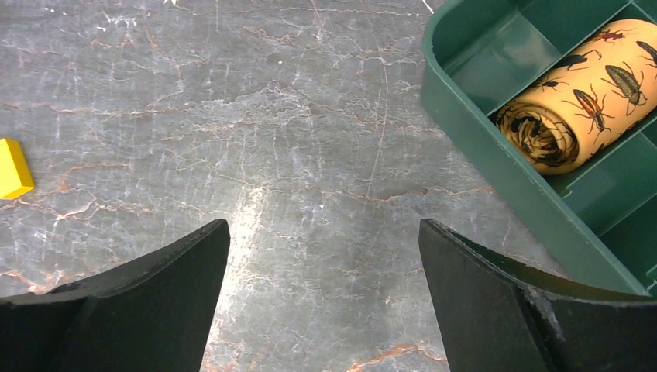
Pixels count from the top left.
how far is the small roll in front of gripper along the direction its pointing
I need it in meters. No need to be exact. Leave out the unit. 0.07
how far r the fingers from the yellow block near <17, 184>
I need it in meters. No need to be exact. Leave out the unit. 0.31
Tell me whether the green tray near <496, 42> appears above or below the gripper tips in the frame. above
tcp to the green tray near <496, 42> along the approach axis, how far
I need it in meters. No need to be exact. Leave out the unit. 0.17
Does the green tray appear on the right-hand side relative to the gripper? yes
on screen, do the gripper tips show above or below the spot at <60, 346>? above
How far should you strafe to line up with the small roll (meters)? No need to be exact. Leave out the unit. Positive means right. +0.14
